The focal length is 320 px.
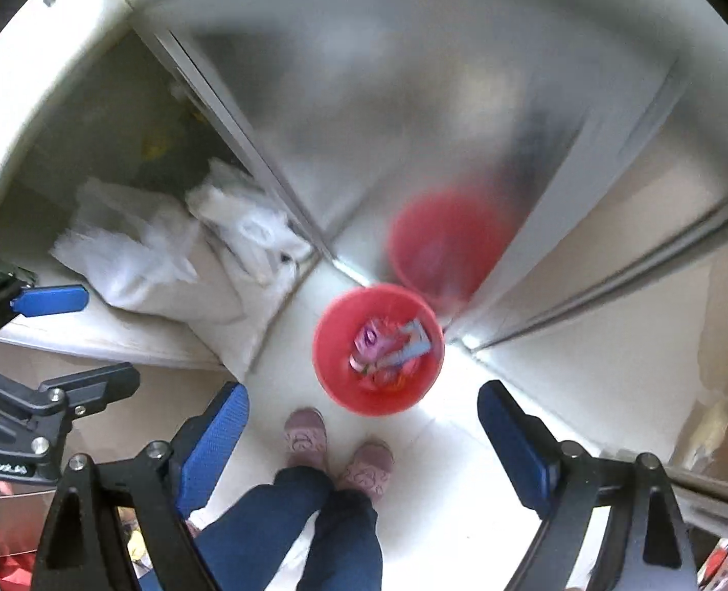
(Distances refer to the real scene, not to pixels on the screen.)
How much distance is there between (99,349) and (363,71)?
1.578ft

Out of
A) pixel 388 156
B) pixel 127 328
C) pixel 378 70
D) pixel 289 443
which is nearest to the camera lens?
pixel 378 70

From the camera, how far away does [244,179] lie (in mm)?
466

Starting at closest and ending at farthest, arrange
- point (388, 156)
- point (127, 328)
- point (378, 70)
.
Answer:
point (378, 70)
point (388, 156)
point (127, 328)

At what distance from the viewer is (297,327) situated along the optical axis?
2.417ft

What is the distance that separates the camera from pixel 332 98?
13.3 centimetres

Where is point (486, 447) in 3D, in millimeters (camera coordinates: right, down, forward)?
(289, 358, 628)

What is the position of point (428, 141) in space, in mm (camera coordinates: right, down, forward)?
(29, -70, 126)

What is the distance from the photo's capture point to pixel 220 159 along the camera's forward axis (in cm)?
43.2

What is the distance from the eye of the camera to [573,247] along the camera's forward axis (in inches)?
4.69

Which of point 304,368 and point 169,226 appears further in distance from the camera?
point 304,368

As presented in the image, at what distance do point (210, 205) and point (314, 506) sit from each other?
1.821ft

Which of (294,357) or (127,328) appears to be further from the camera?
(294,357)

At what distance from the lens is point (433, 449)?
2.125 feet

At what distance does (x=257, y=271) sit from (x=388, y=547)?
0.742 metres

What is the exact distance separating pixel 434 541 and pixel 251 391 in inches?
24.10

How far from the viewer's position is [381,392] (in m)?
0.559

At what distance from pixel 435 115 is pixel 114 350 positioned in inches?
19.86

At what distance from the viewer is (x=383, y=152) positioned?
163mm

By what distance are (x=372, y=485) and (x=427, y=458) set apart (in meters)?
0.151

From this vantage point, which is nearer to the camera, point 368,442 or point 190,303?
point 190,303

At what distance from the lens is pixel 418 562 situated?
0.573 m

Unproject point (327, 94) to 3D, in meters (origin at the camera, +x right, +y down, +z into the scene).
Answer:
(-0.018, -0.100, 0.130)
